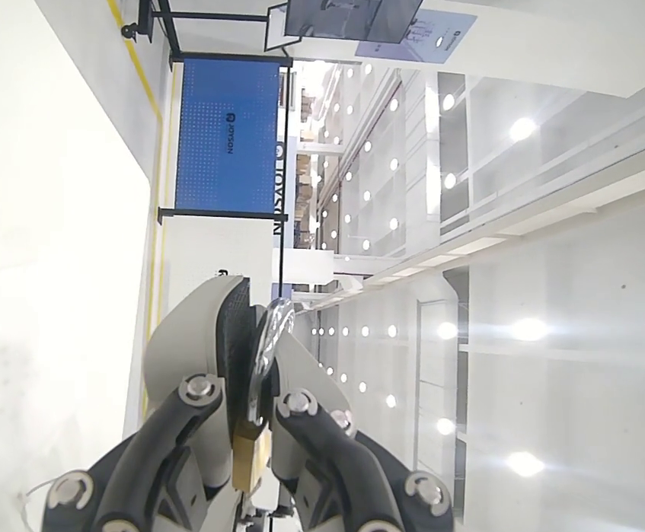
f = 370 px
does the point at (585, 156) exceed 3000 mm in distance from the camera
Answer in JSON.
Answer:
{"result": true}
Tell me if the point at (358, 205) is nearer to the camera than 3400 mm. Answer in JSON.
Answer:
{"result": false}
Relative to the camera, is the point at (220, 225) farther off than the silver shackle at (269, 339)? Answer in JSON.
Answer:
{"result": true}
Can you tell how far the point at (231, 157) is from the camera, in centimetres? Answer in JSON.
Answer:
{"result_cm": 328.4}
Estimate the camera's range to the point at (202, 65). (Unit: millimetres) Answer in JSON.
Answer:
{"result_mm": 3296}
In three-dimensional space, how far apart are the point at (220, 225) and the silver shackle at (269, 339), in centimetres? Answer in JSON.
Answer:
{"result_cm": 325.5}
